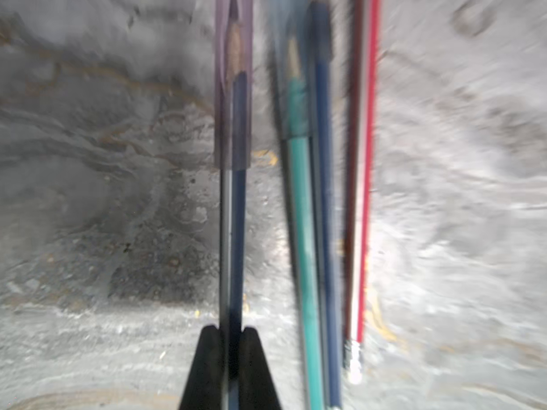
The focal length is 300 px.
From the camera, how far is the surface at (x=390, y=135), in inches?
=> 4.8 in
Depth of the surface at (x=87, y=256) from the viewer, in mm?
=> 110 mm
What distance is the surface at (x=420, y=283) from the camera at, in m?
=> 0.143 m
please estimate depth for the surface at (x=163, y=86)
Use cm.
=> 9.9 cm
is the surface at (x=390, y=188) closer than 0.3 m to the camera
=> Yes
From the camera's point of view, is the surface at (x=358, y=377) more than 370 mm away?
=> No
